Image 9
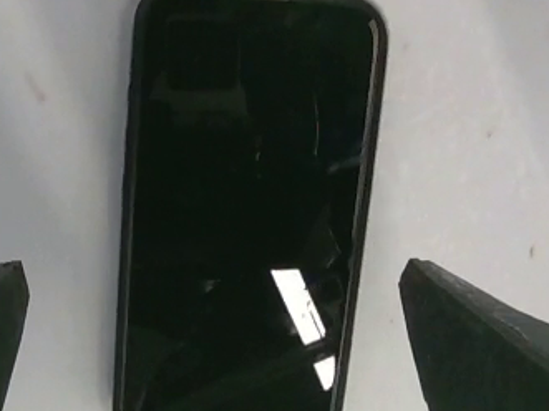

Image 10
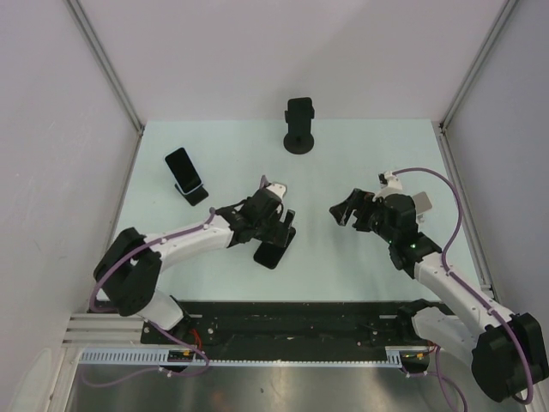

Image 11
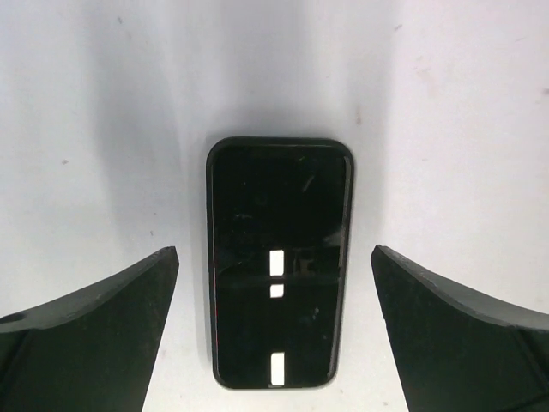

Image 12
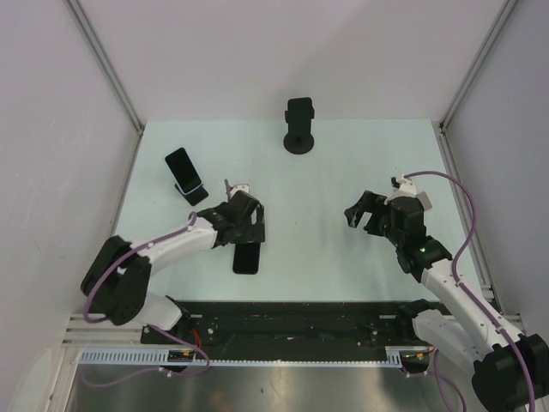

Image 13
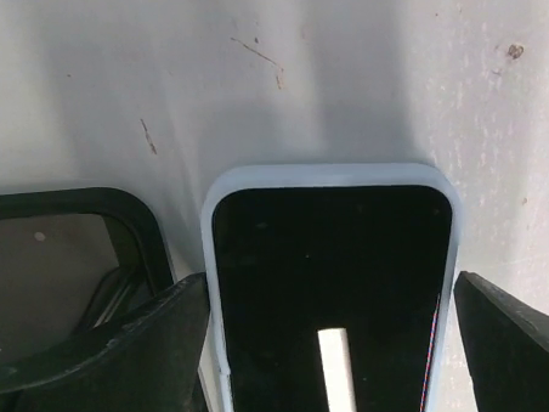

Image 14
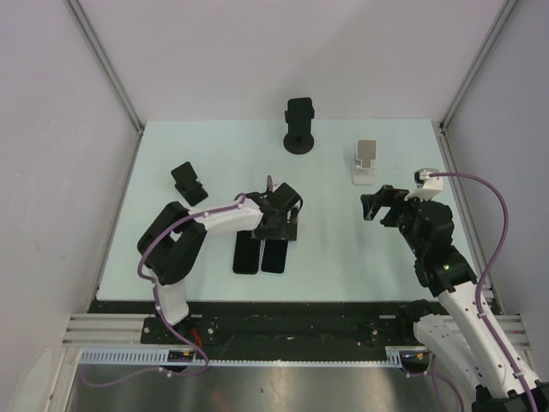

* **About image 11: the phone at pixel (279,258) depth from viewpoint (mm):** 183
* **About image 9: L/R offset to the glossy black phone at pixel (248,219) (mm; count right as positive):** 11
